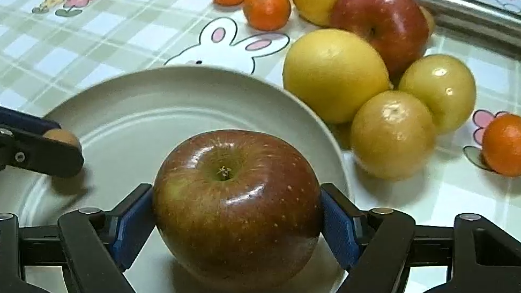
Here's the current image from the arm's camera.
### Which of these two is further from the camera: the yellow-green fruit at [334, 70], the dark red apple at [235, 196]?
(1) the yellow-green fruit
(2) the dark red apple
(1) the yellow-green fruit

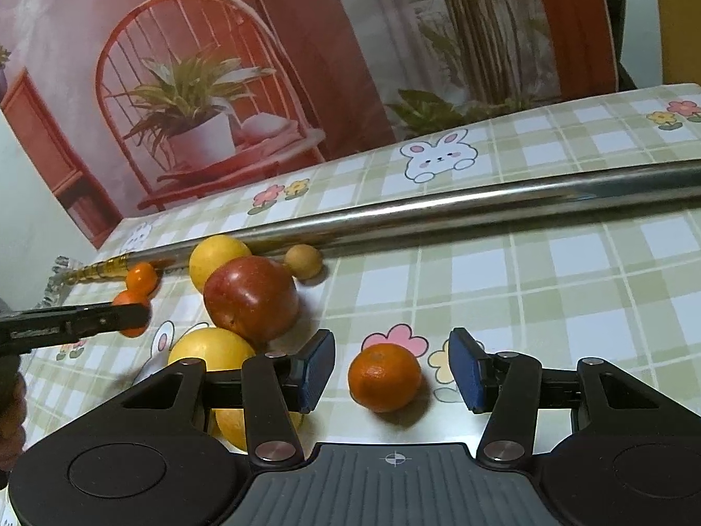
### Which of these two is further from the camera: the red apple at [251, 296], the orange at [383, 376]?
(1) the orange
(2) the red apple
(2) the red apple

